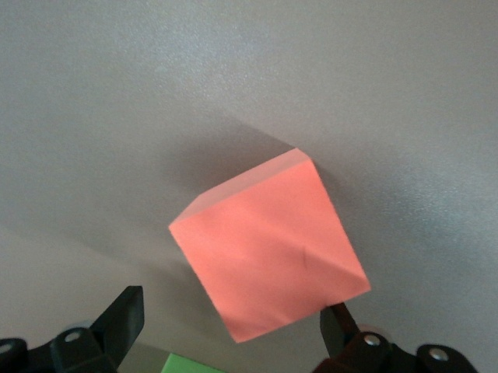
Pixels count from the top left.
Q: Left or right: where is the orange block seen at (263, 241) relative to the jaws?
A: right
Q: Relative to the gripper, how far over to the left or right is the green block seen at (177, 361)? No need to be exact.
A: 4cm left
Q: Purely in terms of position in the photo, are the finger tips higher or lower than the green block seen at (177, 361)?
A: higher
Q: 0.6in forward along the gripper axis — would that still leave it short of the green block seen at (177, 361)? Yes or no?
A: yes
